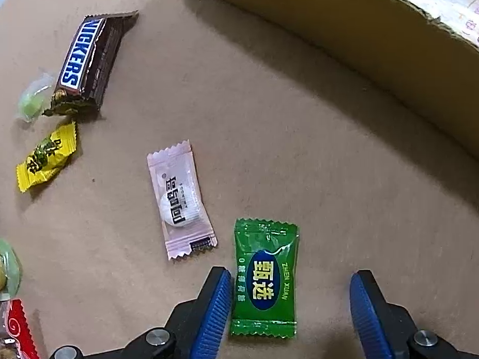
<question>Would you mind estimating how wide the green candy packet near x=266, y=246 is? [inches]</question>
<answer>0.9 in wide.</answer>
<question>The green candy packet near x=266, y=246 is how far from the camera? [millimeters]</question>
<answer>It's about 121 mm away.</answer>
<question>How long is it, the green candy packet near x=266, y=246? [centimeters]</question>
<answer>close to 4.6 cm</answer>
